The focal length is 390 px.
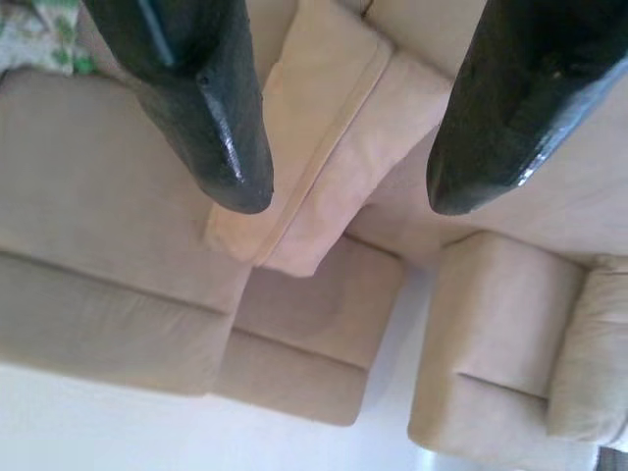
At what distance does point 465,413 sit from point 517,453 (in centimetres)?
20.1

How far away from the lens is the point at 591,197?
2.761 ft

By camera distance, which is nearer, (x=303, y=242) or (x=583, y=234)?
(x=303, y=242)

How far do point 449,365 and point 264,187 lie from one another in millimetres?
1049

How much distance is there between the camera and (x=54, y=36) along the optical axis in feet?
2.27

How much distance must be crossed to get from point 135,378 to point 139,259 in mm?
246

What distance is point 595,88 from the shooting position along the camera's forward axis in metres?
0.06

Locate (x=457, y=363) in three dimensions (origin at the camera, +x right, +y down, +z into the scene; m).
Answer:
(0.357, 0.303, 1.020)

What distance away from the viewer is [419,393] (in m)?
1.08

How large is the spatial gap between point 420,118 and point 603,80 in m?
0.56

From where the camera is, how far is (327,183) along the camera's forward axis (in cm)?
65.7

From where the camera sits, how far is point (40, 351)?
0.80 meters

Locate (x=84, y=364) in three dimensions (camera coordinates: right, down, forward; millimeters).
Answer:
(-477, 243, 806)

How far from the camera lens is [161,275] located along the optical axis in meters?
0.84

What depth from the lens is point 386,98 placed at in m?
0.56

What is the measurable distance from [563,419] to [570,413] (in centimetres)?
2.5

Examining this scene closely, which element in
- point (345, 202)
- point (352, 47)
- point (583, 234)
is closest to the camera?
point (352, 47)

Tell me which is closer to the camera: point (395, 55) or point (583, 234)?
point (395, 55)

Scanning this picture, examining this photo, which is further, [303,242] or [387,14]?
[303,242]

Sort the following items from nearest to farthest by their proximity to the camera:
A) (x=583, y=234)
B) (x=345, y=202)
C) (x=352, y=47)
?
(x=352, y=47) < (x=345, y=202) < (x=583, y=234)

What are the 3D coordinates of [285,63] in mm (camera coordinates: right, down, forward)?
(-49, -269, 585)

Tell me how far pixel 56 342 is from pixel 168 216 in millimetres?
339

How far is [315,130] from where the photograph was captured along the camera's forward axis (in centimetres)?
60.3
